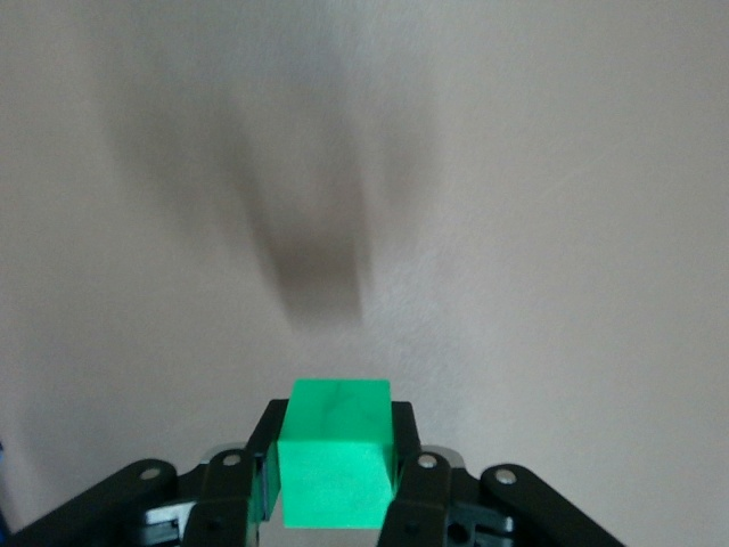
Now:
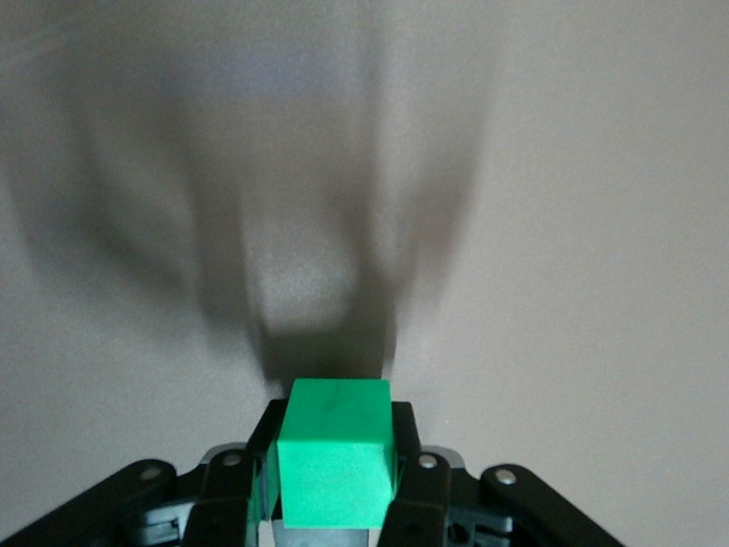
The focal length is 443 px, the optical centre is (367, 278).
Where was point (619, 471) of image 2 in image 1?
out of view
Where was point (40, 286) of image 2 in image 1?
hidden
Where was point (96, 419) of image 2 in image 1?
out of view
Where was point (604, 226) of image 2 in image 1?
[511, 444]
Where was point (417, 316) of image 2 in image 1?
hidden
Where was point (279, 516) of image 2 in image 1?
moved
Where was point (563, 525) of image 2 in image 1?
on the gripper
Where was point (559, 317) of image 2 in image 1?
hidden
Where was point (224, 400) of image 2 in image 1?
out of view
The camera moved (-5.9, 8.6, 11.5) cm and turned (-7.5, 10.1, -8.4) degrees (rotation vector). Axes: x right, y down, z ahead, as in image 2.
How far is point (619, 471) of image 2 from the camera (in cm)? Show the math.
Same point in image 1: out of view, so can't triangulate
Depth by eye ≈ 21.9 cm
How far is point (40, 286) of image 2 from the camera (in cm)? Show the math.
Same point in image 1: hidden, so can't triangulate
Depth by eye ≈ 14.6 cm
